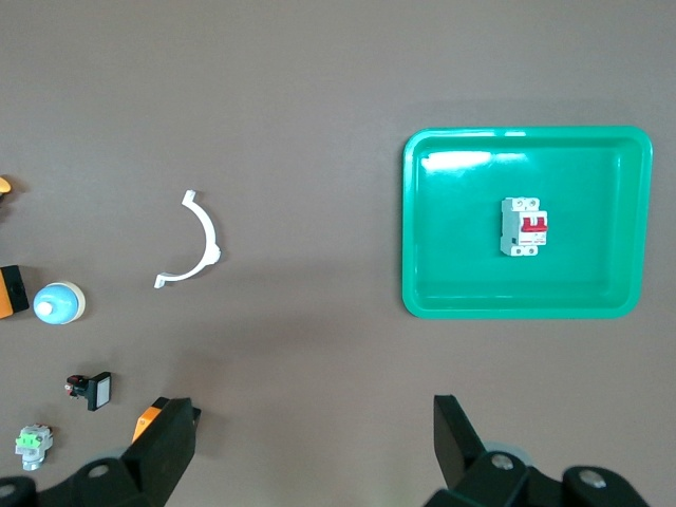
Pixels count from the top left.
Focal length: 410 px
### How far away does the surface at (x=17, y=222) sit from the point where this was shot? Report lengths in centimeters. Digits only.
60.8

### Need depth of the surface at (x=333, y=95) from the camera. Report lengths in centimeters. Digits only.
57.0

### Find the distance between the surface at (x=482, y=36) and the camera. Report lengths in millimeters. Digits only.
554

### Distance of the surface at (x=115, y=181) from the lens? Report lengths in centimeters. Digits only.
59.5

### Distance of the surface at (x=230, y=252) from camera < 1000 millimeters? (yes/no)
yes

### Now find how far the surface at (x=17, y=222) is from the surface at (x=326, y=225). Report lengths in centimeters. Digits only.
46.6

